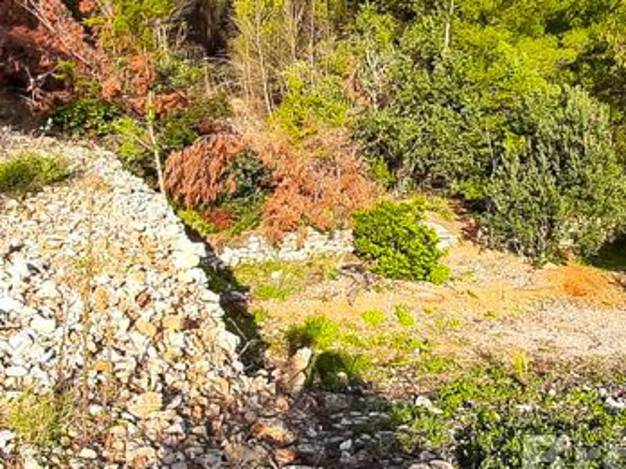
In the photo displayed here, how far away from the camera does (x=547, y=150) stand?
11445 millimetres

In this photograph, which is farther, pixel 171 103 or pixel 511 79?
pixel 511 79

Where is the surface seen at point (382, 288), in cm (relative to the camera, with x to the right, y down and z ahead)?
(129, 86, 1003)

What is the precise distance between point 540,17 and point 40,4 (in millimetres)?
11944

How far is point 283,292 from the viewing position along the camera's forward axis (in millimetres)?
9781

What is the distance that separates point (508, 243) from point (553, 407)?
624 centimetres

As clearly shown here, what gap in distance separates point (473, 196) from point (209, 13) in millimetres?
11689

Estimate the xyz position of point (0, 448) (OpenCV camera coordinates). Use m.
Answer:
(-2.03, 1.42, 4.62)

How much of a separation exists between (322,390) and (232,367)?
103 centimetres

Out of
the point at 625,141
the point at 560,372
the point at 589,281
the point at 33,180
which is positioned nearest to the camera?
the point at 560,372

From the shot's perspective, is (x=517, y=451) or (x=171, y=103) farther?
(x=171, y=103)

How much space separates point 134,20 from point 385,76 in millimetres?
5832

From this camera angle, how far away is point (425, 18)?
13.6 meters

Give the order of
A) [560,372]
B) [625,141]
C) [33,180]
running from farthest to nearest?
[625,141] > [33,180] > [560,372]

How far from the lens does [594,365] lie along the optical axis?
7344 millimetres

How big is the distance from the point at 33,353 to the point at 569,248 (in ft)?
32.8

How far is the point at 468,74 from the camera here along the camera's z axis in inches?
525

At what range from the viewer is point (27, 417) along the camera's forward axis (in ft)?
16.0

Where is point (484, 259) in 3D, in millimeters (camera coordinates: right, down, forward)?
(3592, 471, 11653)

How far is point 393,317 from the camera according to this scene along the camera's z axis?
29.9 feet

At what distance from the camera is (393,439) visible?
5.46 metres

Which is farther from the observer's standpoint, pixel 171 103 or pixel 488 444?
pixel 171 103

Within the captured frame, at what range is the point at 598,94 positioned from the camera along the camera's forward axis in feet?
49.5
